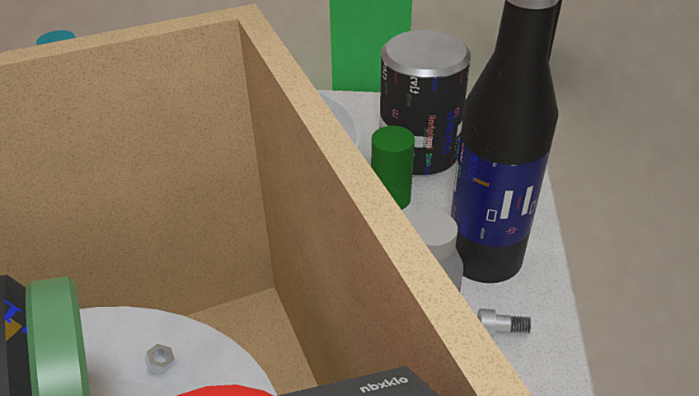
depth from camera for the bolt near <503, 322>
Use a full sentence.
The depth of the bolt near <503, 322> is 17.6 inches.
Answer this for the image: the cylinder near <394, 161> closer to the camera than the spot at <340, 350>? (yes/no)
No
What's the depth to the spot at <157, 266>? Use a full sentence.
Seen from the camera, the spot at <157, 266> lies at a depth of 16.9 inches.
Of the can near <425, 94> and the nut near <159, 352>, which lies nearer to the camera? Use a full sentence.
Measured from the camera, the closer of the can near <425, 94> and the nut near <159, 352> is the nut.
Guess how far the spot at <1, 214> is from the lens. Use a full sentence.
In this image, the depth of the spot at <1, 214> is roughly 14.2 inches.
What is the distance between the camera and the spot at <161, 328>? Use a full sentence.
The depth of the spot at <161, 328> is 13.9 inches.
